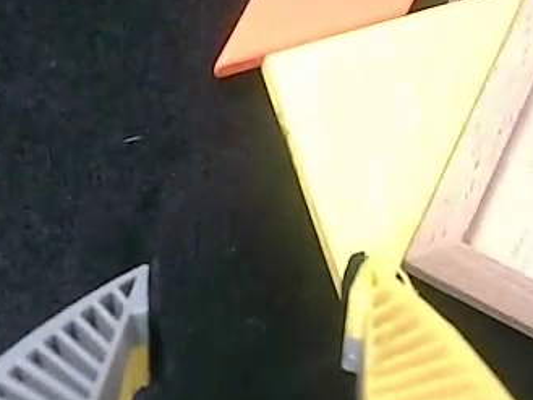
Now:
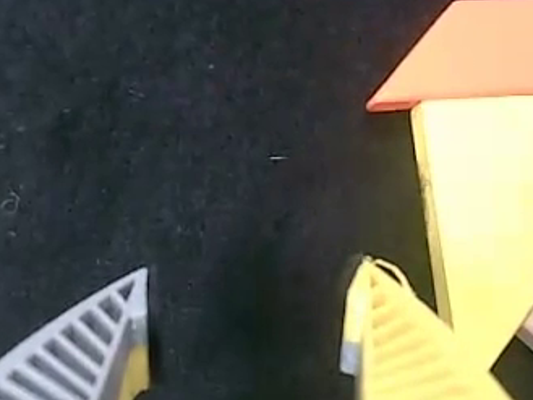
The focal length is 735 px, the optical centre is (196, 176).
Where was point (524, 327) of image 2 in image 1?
[406, 260]
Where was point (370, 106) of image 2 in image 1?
[217, 70]
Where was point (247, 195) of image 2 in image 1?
[110, 184]
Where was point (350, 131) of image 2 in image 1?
[203, 99]
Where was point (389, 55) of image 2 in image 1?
[228, 15]
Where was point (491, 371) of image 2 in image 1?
hidden
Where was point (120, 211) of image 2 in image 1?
out of view
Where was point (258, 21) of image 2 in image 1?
[92, 10]
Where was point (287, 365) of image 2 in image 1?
[179, 342]
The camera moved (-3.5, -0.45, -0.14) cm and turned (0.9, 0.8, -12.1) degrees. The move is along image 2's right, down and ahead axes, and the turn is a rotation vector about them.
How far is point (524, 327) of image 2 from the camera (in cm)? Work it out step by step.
In image 1: (406, 260)
Lens distortion: small
With the camera's turn undone = (406, 260) rotated by (-0.9, -0.8, 12.1) degrees = (372, 312)
Parallax in x = 372 - 524 = -152 px
Pixels from centre = 372 - 196 = 176 px
Depth = (focal length * move right - pixels from centre * move ahead) / parallax = (735 * (-3.5) - 176 * (-0.14)) / (-152) = (-2572.5 - (-24.64)) / (-152) = -2547.86 / (-152) = 16.8 cm
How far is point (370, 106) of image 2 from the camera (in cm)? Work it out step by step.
In image 1: (217, 70)
Lens distortion: small
With the camera's turn undone = (217, 70) rotated by (-0.9, -0.8, 12.1) degrees = (227, 87)
Parallax in x = 227 - 370 = -143 px
Pixels from centre = 227 - 196 = 31 px
Depth = (focal length * move right - pixels from centre * move ahead) / parallax = (735 * (-3.5) - 31 * (-0.14)) / (-143) = (-2572.5 - (-4.34)) / (-143) = -2568.16 / (-143) = 18.0 cm
